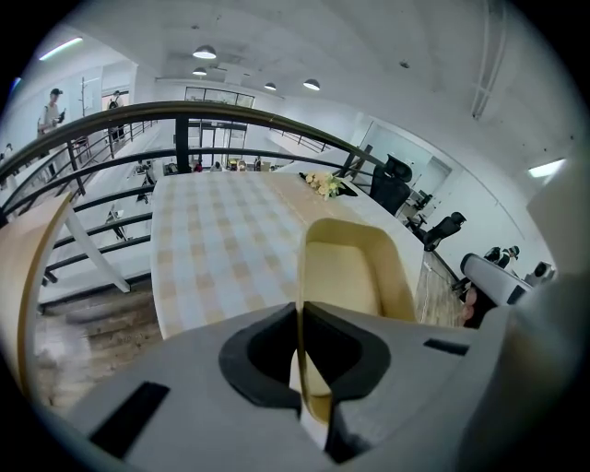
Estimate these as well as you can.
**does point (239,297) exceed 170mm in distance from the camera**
Yep

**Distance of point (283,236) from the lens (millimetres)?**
It's about 370mm away.

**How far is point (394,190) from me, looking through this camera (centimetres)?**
114.3cm or so.

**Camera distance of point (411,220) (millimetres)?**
Looks like 1243mm.

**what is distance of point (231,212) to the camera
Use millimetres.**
Its depth is about 369mm.

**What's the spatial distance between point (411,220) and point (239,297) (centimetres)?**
Somewhere around 170.2cm.

